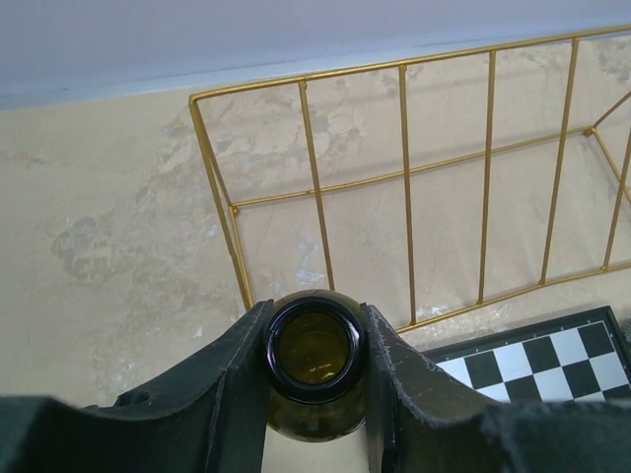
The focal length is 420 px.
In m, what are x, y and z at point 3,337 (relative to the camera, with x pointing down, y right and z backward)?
(0.106, -0.328, -0.460)

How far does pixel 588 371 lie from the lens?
0.450 m

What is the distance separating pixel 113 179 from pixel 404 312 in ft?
1.252

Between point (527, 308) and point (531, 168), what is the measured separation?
0.632 feet

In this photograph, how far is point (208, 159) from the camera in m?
0.342

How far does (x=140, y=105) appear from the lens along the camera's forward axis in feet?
1.835

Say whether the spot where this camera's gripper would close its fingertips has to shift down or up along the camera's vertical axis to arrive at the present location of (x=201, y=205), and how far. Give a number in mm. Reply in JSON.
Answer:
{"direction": "up", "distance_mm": 63}

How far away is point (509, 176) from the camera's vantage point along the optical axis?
54.8 cm

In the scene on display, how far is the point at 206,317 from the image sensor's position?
18.66 inches

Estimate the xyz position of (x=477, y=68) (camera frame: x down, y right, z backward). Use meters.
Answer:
(-0.246, 0.237, -0.605)

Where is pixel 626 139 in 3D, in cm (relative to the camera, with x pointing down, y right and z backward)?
(-13.9, 44.5, -57.7)

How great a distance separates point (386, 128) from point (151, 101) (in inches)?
12.22

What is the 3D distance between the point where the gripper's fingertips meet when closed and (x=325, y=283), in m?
0.344

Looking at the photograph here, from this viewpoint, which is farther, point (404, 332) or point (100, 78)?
point (100, 78)

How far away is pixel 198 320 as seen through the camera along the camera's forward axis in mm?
473

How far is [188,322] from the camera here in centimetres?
47.1

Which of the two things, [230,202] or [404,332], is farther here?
[230,202]

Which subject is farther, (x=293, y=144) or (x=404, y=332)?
(x=293, y=144)

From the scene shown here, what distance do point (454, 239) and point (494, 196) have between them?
0.086 metres

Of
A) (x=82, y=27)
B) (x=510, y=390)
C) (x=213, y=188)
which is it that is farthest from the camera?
(x=82, y=27)

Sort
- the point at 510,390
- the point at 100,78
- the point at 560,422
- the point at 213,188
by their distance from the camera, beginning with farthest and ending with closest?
the point at 100,78 > the point at 510,390 > the point at 213,188 > the point at 560,422

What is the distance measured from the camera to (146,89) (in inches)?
22.50

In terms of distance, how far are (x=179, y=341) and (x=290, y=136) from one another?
283 mm

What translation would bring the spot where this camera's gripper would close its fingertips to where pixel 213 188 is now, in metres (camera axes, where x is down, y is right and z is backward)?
(-0.064, -0.083, -0.202)

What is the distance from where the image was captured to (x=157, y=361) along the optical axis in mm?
457

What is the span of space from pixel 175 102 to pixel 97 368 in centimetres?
33.4

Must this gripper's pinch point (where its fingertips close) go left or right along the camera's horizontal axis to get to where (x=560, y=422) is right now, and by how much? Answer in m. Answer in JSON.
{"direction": "right", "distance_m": 0.018}
